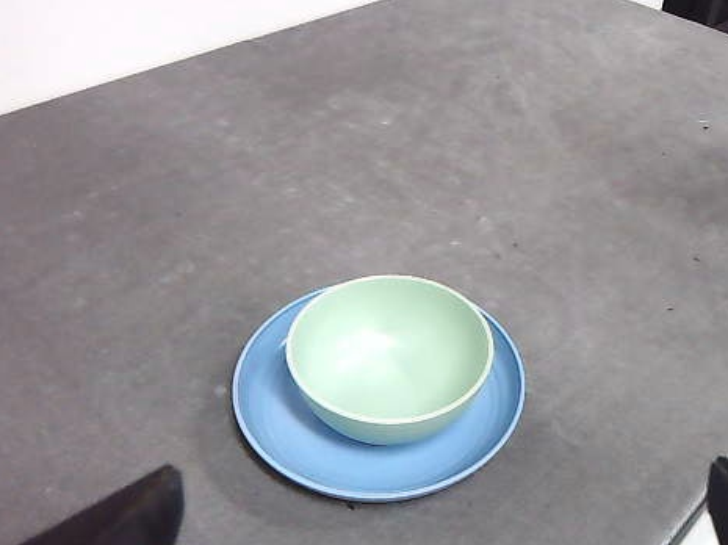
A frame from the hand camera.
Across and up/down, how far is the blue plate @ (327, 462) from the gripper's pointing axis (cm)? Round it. It's 8 cm left and 18 cm down.
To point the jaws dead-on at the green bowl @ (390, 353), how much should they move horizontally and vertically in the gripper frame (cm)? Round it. Shift 4 cm left and 14 cm down.
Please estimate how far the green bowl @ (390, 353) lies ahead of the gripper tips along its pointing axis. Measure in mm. Still 376 mm.
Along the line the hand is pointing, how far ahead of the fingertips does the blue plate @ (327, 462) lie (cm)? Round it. 29 cm in the pointing direction.
